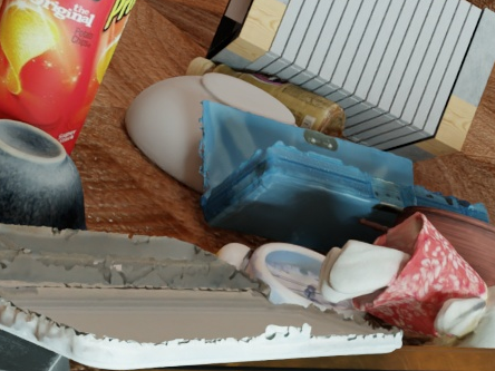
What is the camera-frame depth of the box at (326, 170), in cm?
80.7
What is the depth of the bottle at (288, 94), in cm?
99.7
